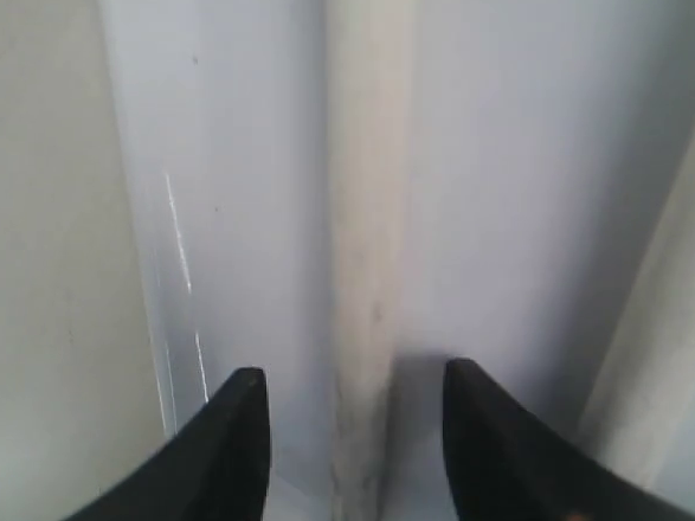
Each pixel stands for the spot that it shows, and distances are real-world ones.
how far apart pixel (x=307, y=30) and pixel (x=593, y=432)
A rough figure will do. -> Around 94mm
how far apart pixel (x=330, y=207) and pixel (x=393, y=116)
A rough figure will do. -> Around 25mm
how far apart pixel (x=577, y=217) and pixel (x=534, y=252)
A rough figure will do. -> Around 10mm
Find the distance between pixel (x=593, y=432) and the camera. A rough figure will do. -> Around 114mm
